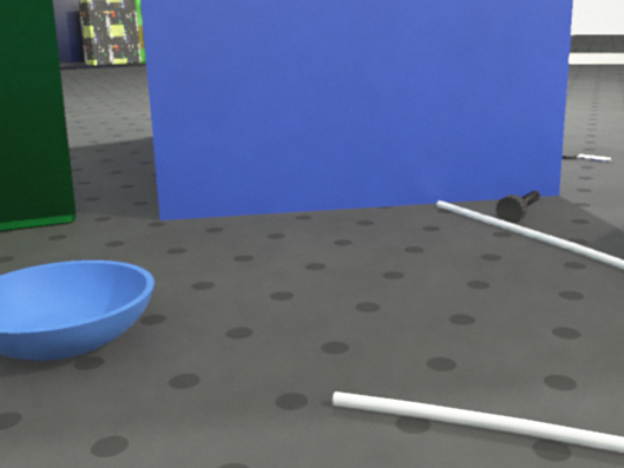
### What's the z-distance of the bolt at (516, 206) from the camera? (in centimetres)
45.6 cm

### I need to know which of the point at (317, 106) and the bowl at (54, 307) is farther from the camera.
the point at (317, 106)

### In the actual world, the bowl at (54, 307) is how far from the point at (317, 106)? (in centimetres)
23.4 cm

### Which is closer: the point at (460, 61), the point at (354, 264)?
the point at (354, 264)

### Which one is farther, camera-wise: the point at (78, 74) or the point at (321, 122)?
the point at (78, 74)

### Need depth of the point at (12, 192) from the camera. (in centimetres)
46.1 cm

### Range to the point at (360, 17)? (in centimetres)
47.3 cm

